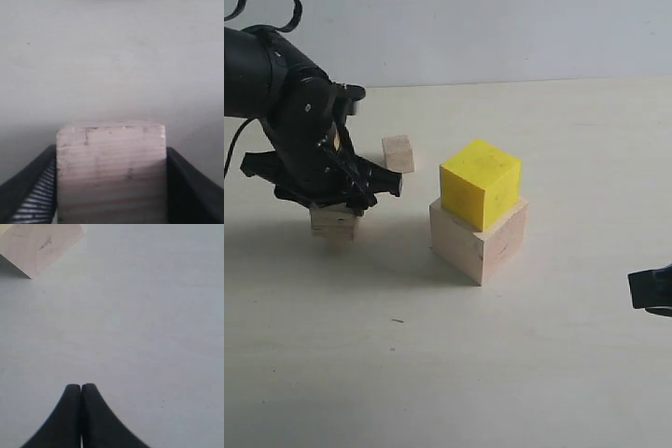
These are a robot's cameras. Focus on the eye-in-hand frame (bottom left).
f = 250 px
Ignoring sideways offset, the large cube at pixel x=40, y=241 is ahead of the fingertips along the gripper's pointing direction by 16.8 cm.
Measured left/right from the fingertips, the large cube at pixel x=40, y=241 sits 3.7 cm left.
